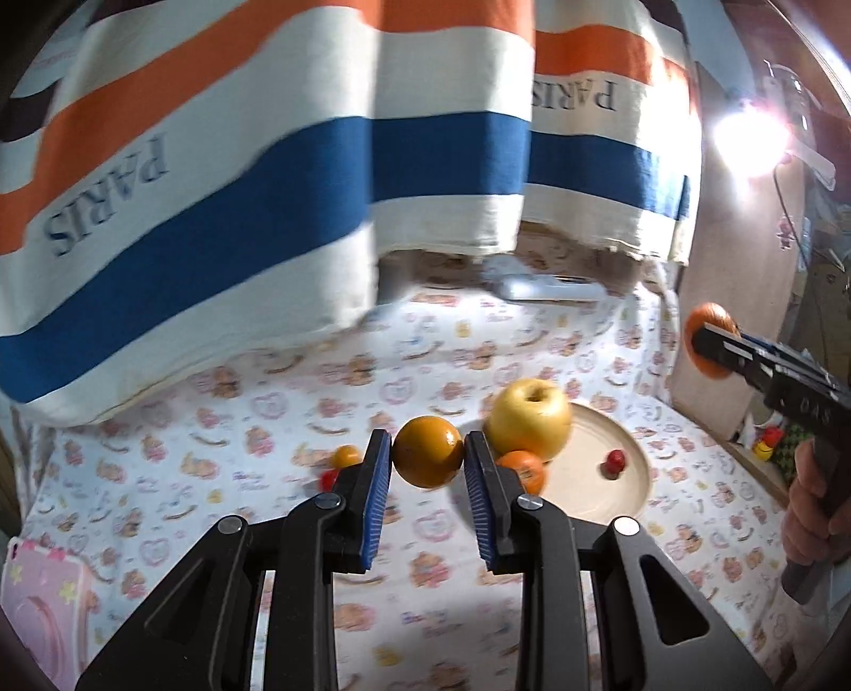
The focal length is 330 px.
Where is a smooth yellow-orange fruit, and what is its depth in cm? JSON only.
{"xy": [427, 451], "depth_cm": 11.2}
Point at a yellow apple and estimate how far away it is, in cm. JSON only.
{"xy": [529, 419], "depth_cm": 27.8}
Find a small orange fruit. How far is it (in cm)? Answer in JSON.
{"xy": [345, 456], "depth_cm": 29.0}
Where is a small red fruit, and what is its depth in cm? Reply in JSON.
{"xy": [614, 463], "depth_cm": 28.6}
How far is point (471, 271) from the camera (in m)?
0.393
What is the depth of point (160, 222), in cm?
15.1
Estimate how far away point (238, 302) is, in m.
0.182
